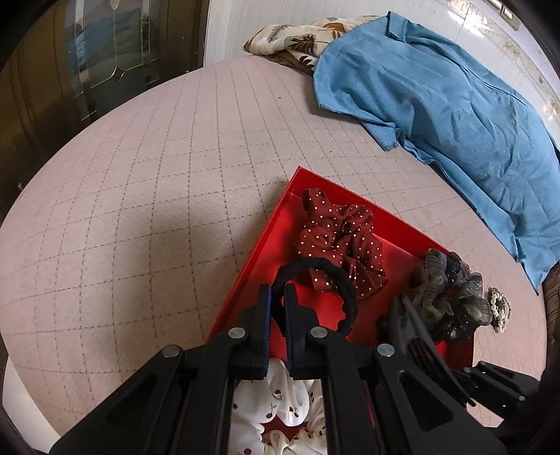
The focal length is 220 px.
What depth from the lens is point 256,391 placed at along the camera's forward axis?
0.09m

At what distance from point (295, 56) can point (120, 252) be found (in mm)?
538

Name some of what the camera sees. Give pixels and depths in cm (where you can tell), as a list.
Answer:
- dark red dotted scrunchie (336, 238): 16.6 cm
- blue shirt (438, 95): 28.5 cm
- black braided hair tie (338, 285)
- red tray (277, 238): 17.5 cm
- patterned cloth (291, 39)

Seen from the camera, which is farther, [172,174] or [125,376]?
[172,174]

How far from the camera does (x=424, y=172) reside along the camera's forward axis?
336mm

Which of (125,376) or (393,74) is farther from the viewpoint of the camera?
(393,74)

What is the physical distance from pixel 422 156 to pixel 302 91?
287mm

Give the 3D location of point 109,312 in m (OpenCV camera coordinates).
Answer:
(-0.125, 0.057, 0.114)

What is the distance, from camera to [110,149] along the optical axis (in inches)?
7.96

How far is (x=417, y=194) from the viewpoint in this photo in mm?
282

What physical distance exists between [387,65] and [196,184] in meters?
0.46

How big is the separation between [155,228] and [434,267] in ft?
0.78

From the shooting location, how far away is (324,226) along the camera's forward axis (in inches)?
6.30

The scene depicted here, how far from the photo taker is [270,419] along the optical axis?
8.1cm

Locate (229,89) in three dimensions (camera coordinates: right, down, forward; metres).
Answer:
(-0.092, -0.272, 0.329)

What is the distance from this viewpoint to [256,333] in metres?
0.08

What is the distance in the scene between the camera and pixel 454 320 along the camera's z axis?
0.14 m

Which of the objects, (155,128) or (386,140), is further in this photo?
(386,140)
